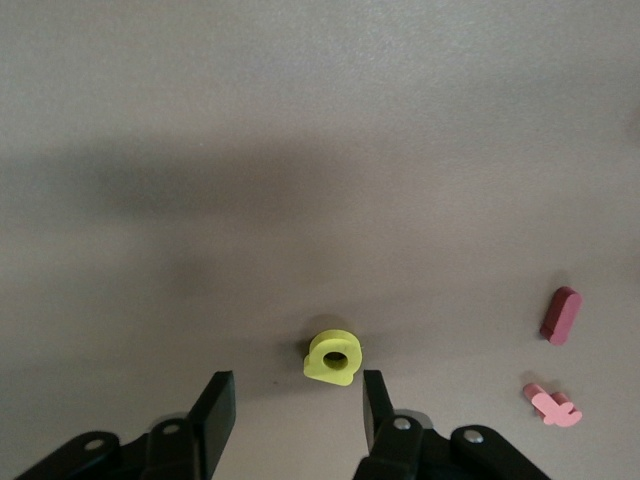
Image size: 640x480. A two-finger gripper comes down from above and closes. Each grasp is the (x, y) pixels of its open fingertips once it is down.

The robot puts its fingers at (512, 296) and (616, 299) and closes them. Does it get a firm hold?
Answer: Yes

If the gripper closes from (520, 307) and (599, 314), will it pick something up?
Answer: Yes

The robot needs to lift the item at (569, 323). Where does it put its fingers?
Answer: [[513, 330], [604, 301]]

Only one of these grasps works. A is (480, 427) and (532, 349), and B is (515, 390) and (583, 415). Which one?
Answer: B

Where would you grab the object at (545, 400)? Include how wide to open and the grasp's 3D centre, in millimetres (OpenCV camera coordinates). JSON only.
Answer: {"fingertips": [[528, 429], [570, 378]], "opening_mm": 37, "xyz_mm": [121, 86, 205]}

